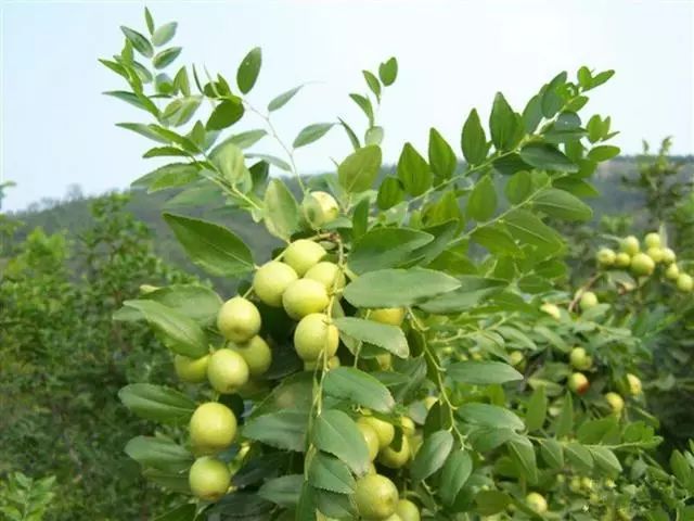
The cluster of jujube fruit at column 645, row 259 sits 154.4 centimetres from the camera.
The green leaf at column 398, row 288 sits 68.3 centimetres from the camera.
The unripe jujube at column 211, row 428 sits 70.1 centimetres from the camera.
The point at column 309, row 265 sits 72.8 centimetres from the camera.
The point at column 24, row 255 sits 171.7 centimetres from the camera.
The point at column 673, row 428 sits 146.9 centimetres from the camera.
